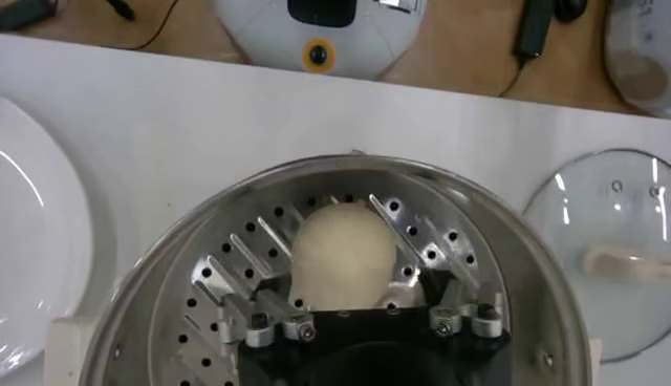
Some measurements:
**Which object has the greater depth, the surface at (77, 283) or the surface at (299, 191)?**
surface at (77, 283)

**Which object has the greater depth, the surface at (178, 344) or the surface at (23, 311)?**
surface at (23, 311)

**Which object has the greater depth, the surface at (652, 135) or the surface at (614, 30)?**
surface at (614, 30)

**Say the depth of the surface at (461, 106). Report lengths in mm.**
423

**Estimate the real-world distance between the surface at (299, 191) and the surface at (461, 106). Report lengths in mm.**
270

